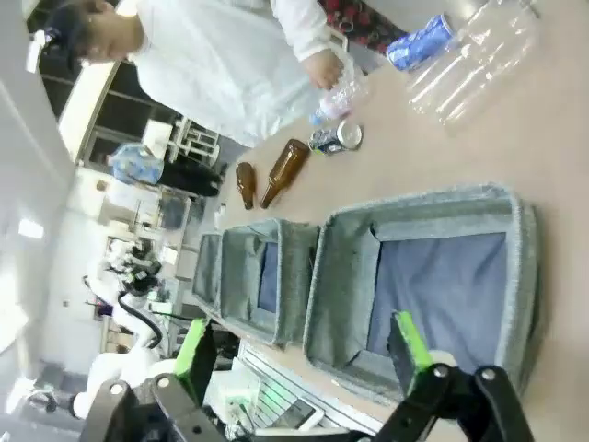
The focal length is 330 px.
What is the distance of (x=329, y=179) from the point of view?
0.64 m

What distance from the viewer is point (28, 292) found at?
3.73m

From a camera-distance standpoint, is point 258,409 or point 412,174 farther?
point 258,409

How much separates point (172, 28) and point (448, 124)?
0.70m

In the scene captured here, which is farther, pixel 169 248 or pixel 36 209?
pixel 36 209

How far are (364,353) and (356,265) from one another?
13.0 centimetres

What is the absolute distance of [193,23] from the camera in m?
0.69

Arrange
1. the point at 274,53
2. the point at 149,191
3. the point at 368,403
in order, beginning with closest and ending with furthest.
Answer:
the point at 368,403 < the point at 274,53 < the point at 149,191

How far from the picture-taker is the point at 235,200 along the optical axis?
3.690 feet

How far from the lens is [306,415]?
70.5 centimetres

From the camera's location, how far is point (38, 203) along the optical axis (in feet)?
12.28

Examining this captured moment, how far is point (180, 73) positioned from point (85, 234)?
5166 mm

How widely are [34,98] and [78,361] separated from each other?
421.0 centimetres

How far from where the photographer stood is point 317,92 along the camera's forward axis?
2.877 ft

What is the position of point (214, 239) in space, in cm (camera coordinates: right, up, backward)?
(-27.3, -4.2, -110.9)

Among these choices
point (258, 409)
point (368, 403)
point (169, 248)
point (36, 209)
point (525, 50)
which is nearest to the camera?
point (525, 50)

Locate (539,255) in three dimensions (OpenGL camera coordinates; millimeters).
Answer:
(249, -28, -271)

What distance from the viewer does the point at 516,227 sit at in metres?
0.23

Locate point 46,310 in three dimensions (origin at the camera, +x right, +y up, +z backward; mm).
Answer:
(-4175, -1396, -4332)

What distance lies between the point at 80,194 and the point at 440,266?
19.356ft

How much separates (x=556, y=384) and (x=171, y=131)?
18.856 ft

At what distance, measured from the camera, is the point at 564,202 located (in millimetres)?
255
